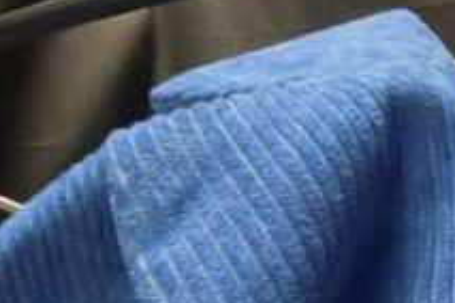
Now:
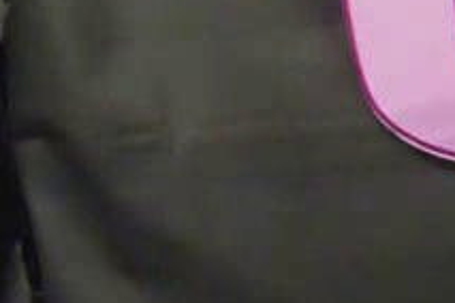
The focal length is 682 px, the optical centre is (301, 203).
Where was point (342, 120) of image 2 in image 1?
out of view
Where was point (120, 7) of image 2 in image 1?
hidden
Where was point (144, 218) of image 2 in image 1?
out of view
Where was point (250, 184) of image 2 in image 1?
out of view
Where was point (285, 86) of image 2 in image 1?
out of view
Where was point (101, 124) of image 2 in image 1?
out of view
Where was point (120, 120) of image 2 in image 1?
out of view
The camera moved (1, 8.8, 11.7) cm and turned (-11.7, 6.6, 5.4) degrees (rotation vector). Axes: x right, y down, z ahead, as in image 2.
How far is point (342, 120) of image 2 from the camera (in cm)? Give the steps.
Same point in image 1: out of view, so can't triangulate
Depth by eye ~ 57.5 cm
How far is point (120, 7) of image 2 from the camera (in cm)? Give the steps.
Same point in image 1: hidden, so can't triangulate
Depth by eye ~ 63.2 cm
